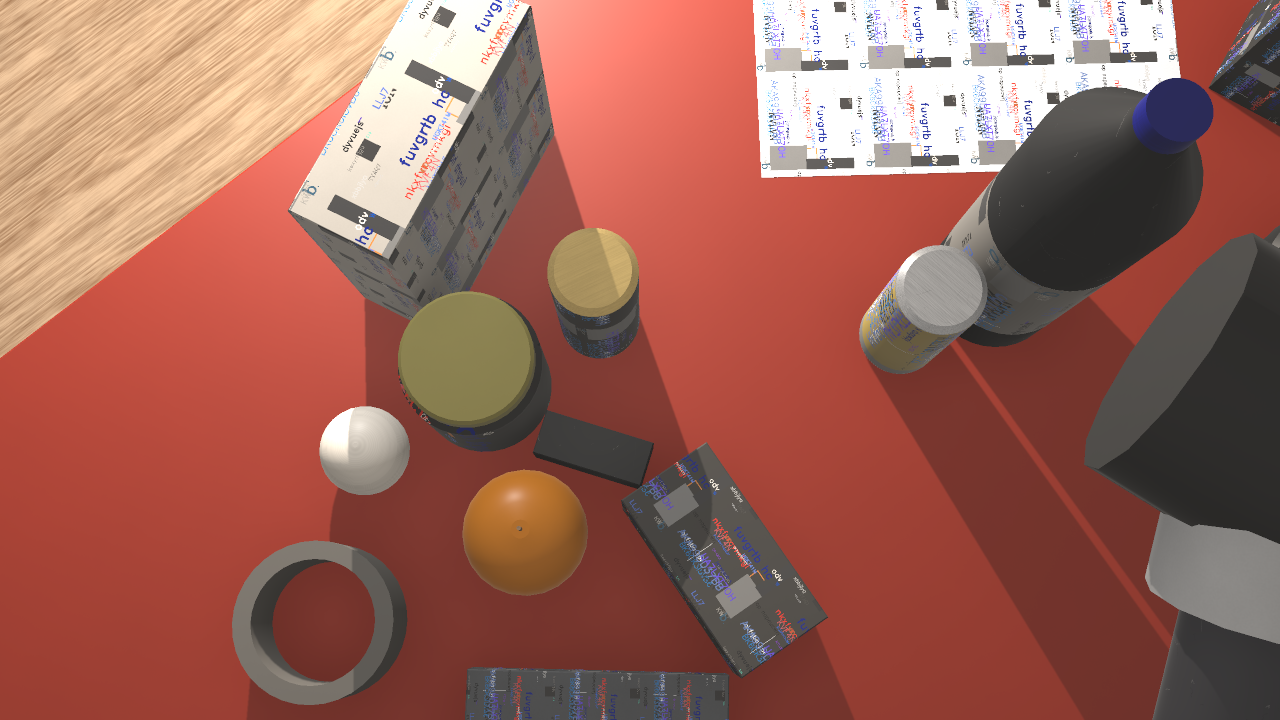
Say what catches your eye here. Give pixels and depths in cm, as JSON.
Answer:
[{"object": "can", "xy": [595, 291], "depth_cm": 73.8}]

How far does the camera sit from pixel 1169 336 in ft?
1.64

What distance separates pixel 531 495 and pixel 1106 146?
382 millimetres

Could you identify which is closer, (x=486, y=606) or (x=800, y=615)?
(x=800, y=615)

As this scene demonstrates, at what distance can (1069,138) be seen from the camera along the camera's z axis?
62.7cm

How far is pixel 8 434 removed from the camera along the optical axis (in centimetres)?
85.8

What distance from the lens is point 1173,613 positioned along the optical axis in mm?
835

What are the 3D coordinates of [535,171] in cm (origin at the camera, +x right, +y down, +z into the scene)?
(-7.2, -13.0, 89.3)

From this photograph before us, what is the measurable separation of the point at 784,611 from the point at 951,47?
0.42 m

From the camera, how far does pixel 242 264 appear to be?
880mm

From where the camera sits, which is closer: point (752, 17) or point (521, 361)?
point (521, 361)

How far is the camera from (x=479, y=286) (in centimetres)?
87.7

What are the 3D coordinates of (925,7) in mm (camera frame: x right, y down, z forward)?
(202, -250, 915)

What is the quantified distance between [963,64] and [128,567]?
0.66 meters

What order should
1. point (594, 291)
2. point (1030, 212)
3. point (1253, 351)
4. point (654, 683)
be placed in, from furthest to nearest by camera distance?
point (654, 683), point (594, 291), point (1030, 212), point (1253, 351)

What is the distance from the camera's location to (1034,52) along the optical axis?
0.91 metres

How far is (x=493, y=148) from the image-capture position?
0.77m

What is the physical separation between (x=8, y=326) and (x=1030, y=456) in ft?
4.04
